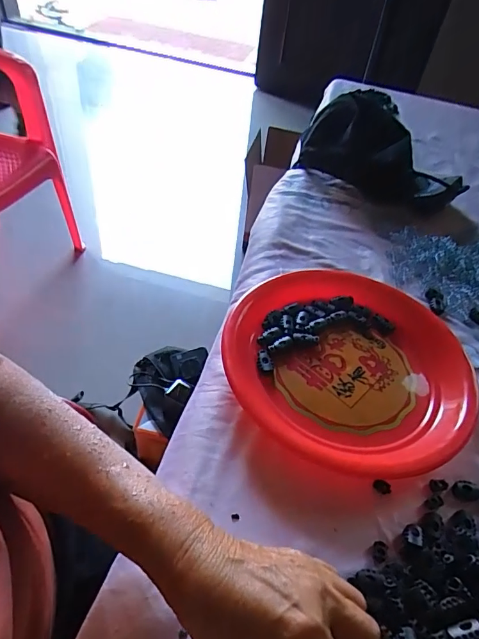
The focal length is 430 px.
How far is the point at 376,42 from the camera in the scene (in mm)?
1759

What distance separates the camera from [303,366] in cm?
44.9

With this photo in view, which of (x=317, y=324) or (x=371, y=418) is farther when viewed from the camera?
(x=317, y=324)

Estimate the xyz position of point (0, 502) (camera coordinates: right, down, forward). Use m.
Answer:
(-0.168, 0.128, 0.296)

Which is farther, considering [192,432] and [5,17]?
[5,17]

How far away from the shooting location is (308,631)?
0.755 feet

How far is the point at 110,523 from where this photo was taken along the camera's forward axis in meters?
0.275

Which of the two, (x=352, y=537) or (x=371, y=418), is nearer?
(x=352, y=537)

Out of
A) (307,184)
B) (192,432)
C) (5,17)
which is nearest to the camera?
(192,432)

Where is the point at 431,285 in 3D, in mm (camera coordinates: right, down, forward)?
(253, -44, 567)

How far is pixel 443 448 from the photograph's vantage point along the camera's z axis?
0.377m

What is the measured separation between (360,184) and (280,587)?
627 millimetres

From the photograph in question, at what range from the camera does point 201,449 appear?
38.3 centimetres

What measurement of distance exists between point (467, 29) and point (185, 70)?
1.539 m

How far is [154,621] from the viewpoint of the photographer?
0.290 m

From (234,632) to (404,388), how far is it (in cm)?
29.1

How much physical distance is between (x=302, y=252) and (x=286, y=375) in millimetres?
212

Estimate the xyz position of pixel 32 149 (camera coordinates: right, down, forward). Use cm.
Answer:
(-48.3, -39.4, 103.5)

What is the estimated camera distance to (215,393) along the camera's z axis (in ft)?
1.390

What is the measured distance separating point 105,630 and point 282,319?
32.4 centimetres

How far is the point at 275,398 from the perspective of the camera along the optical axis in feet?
1.355

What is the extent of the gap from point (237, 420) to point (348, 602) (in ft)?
0.581

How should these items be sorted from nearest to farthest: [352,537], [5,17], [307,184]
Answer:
1. [352,537]
2. [307,184]
3. [5,17]
